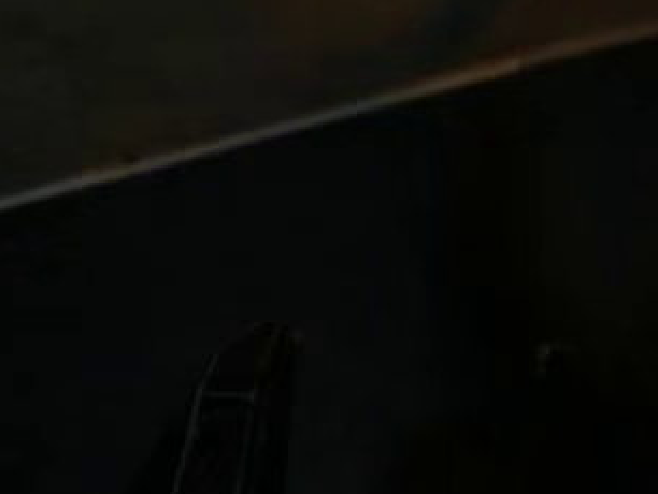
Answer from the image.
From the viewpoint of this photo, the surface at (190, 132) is 67.2 cm away.
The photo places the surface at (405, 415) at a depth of 67.2 cm.
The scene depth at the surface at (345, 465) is 66.4 cm.
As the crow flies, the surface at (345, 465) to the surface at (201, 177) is 25.4 cm.
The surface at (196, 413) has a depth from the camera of 8.5 cm.
